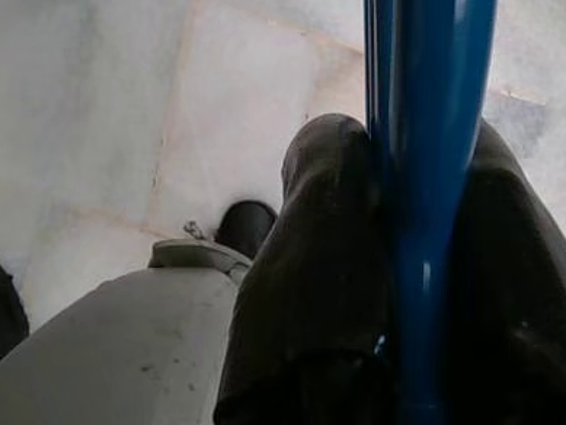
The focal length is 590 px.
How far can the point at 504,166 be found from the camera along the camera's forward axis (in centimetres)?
7.0

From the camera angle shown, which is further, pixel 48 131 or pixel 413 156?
pixel 48 131

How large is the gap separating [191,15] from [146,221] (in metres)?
0.22

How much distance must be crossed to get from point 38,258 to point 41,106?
6.18 inches

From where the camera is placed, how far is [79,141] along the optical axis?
619mm

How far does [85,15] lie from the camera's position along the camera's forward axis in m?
0.61

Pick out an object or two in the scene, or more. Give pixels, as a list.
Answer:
- blue hanger (435, 29)

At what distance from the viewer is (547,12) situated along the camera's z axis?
1.950 ft

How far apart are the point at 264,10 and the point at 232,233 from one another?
23.3 cm

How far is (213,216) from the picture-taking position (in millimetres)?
616

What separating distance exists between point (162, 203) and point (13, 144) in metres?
0.17

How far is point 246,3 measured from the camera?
0.60m

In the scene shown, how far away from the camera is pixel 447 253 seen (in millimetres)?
64

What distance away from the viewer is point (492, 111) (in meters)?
0.60

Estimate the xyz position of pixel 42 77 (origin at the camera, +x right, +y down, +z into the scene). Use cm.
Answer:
(-25.1, -14.1, 61.6)

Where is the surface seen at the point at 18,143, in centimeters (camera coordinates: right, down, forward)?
(-27.6, -7.3, 62.3)

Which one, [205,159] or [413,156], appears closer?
[413,156]
